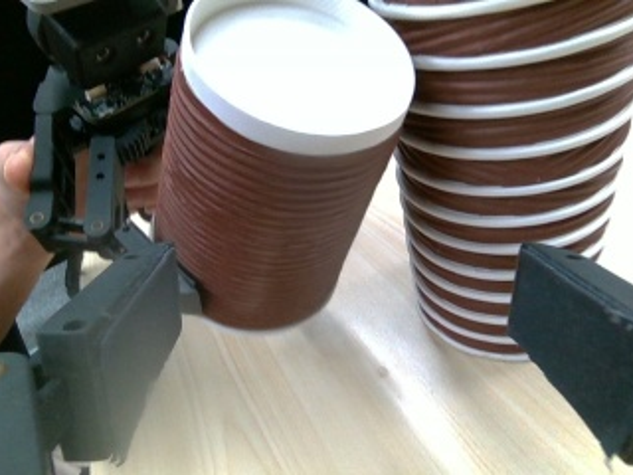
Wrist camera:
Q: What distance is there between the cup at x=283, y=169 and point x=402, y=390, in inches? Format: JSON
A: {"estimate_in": 5.7}
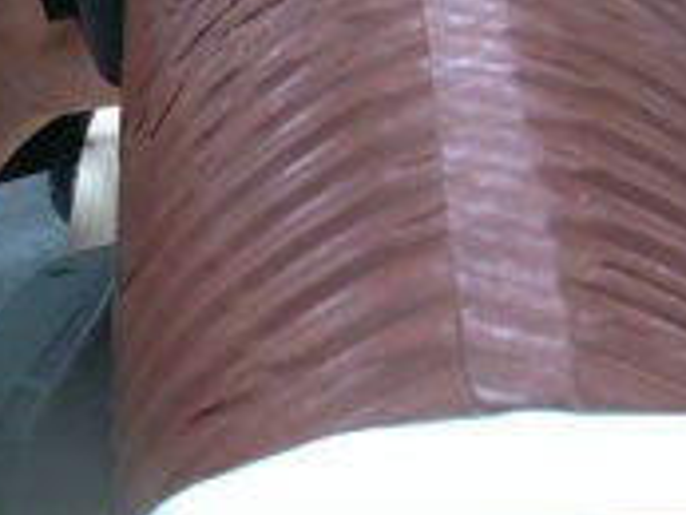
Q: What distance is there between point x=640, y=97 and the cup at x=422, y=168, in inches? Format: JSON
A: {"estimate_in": 0.7}
